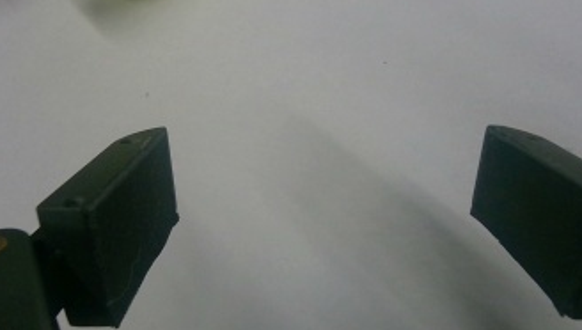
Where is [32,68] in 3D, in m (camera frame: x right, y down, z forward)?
(-0.149, -0.056, 0.223)

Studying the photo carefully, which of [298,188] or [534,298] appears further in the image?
[298,188]

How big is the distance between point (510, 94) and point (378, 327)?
0.308 feet

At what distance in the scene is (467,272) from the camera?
0.392 ft

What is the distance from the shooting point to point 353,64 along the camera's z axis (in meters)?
0.162

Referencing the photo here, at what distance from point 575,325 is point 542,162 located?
0.064m

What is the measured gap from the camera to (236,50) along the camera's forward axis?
18.4 cm

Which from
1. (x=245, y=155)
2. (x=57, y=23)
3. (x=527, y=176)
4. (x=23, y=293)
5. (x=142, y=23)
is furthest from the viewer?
(x=57, y=23)

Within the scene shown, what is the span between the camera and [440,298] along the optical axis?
119 millimetres

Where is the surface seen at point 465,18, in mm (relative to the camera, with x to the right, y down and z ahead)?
(72, -60, 156)

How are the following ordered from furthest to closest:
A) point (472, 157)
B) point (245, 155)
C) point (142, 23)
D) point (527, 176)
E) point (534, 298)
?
point (142, 23)
point (245, 155)
point (472, 157)
point (534, 298)
point (527, 176)

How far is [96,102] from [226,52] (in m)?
0.072

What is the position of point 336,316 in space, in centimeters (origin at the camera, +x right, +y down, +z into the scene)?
(1.5, 4.9, 12.6)

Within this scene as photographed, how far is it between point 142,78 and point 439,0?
5.68 inches

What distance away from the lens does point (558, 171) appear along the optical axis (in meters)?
0.070

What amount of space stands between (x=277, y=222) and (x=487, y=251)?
7.1cm

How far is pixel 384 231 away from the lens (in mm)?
132

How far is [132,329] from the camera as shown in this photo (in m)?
0.144

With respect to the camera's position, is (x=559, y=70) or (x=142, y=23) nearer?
(x=559, y=70)

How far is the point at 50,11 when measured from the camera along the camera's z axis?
0.241 meters

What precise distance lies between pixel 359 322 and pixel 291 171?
5.9 centimetres

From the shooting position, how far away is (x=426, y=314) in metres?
0.118

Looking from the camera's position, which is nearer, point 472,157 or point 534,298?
point 534,298
